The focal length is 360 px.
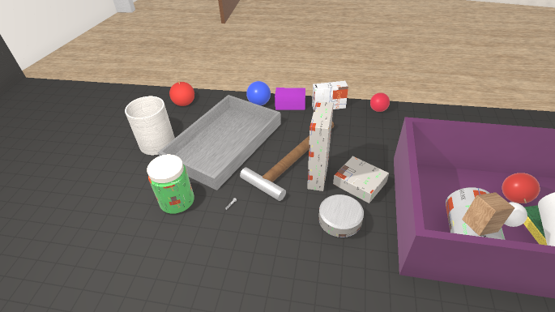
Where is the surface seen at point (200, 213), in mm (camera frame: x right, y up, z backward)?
(-161, -120, -742)

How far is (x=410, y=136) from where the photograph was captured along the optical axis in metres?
0.716

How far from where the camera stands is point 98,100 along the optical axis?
107.1cm

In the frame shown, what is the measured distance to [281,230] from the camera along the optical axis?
70.5 centimetres

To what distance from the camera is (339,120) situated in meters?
0.957

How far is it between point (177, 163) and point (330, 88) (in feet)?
1.499

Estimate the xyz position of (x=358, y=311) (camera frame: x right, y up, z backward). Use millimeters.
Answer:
(133, -255, -582)

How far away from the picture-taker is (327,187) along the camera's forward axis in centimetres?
78.4

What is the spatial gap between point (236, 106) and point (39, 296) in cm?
62.3

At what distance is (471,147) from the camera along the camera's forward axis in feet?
2.511

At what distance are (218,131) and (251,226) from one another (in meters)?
0.318

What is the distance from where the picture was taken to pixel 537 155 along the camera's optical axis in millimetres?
749

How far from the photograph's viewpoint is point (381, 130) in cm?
92.2

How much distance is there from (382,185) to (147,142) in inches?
21.50

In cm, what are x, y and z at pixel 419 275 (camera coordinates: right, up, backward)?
(24.5, -20.6, -61.7)

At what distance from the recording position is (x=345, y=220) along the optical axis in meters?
0.674
